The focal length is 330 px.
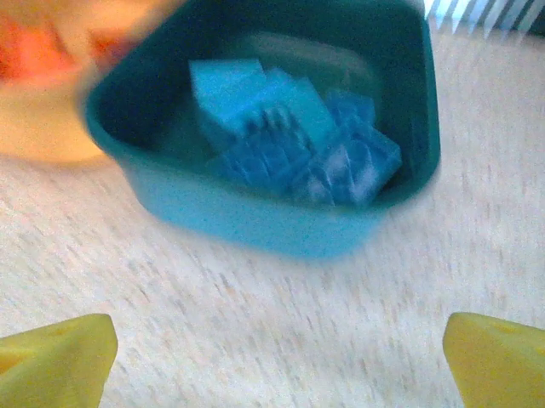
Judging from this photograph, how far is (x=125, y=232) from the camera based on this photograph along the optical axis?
183 mm

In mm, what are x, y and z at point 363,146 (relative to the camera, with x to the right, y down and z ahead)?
(48, -32, 177)

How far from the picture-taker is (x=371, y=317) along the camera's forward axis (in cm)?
16.4

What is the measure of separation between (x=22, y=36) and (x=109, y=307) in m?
0.215

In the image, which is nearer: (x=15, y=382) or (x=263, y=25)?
(x=15, y=382)

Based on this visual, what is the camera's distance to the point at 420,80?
0.187m

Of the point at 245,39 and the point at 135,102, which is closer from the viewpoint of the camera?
the point at 135,102

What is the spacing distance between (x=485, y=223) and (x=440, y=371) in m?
0.101

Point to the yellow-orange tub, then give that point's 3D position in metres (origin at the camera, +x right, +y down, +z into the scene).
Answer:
(38,127), at (-0.123, -0.042, 0.172)

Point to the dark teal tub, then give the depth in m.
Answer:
(256, 224), 0.146 m

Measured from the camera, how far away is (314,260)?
181mm

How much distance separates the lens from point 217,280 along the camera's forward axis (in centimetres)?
17.0

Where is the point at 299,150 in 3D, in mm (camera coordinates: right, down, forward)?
(15, -33, 193)

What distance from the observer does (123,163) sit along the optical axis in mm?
132

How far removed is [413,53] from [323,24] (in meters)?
0.104

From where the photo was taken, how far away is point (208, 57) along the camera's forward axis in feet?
0.873

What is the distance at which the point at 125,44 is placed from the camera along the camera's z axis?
0.173 metres

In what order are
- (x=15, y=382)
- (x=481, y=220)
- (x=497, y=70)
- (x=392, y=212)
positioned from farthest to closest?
(x=497, y=70), (x=481, y=220), (x=392, y=212), (x=15, y=382)

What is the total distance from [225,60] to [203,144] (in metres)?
0.103
